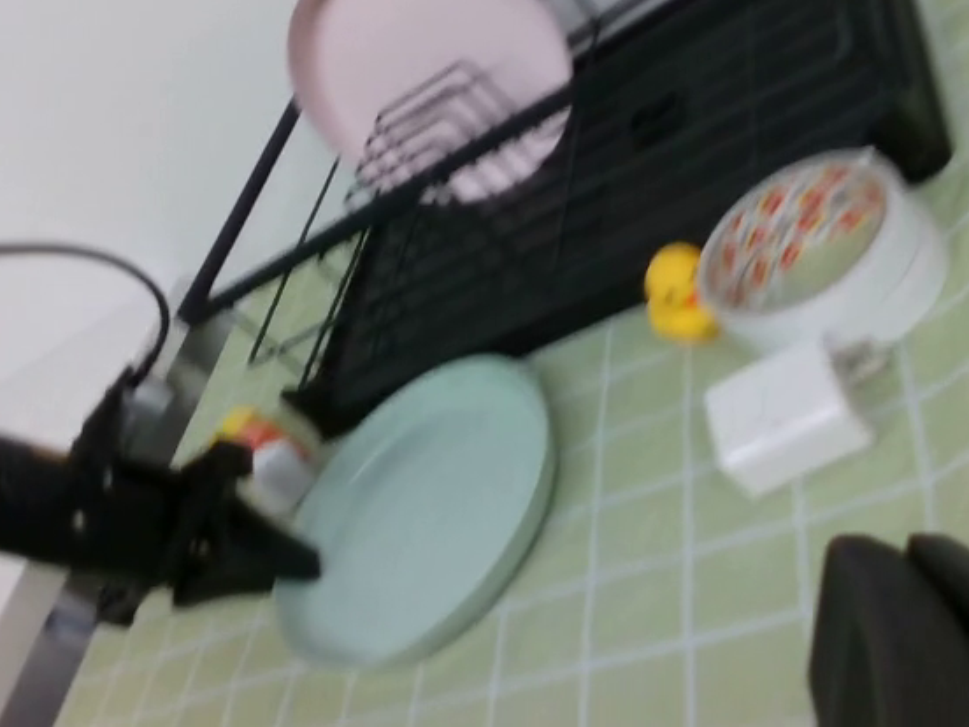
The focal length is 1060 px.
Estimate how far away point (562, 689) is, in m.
0.42
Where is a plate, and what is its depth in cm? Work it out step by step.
Location: (423, 515)
Edges: (324, 664), (522, 366)
Apparent span = √((522 - 324)² + (664 - 366)²) = 358 px
Physical span ≈ 17.7 cm
Distance from the camera = focal length × physical span / apparent span = 1060 × 17.7 / 358 = 52.4 cm
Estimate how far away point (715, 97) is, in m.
0.57
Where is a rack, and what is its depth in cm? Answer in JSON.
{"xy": [766, 51], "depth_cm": 57.0}
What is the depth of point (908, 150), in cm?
46.3
